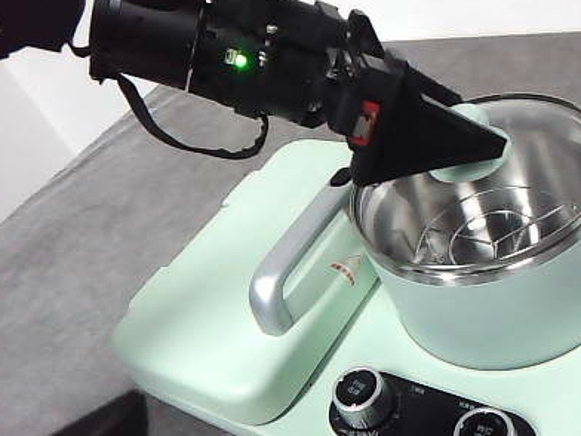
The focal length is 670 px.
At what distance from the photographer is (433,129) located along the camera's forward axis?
35.3 cm

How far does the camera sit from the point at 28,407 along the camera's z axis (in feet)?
2.111

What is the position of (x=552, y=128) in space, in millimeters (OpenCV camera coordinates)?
(160, -56, 398)

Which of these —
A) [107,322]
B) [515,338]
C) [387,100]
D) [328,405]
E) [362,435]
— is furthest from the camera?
[107,322]

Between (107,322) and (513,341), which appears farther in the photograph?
(107,322)

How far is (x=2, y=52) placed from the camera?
324mm

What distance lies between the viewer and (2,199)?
1.482 metres

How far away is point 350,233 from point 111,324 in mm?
317

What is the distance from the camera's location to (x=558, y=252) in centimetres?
33.2

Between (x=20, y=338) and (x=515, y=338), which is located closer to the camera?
(x=515, y=338)

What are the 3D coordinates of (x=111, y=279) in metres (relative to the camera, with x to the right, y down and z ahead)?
(-0.190, 0.067, 0.747)

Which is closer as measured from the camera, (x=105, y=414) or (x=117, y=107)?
(x=105, y=414)

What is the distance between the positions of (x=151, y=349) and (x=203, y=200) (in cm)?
32.8

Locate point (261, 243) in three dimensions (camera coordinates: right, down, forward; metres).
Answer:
(-0.022, 0.020, 0.524)

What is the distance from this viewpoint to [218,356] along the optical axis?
1.486 ft

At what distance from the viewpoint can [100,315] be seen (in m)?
0.707

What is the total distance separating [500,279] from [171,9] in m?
0.208

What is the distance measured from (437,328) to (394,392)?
5.3cm

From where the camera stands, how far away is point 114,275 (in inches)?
29.60

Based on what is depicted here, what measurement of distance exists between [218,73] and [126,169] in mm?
626

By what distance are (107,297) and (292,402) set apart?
0.348m

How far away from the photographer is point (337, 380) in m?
0.410

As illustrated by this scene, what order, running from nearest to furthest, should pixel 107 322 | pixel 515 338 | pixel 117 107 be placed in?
pixel 515 338 < pixel 107 322 < pixel 117 107
